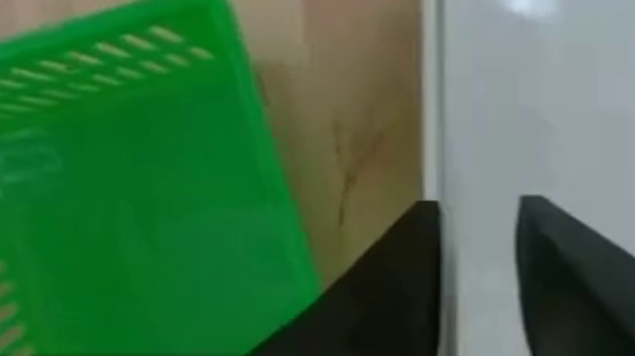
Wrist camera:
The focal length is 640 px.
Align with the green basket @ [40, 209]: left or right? Left
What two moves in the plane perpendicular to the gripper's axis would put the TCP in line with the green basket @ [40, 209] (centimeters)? Left by 13.4 centimeters, then down by 4.6 centimeters
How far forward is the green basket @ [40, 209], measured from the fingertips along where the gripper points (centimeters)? 8.8 centimeters
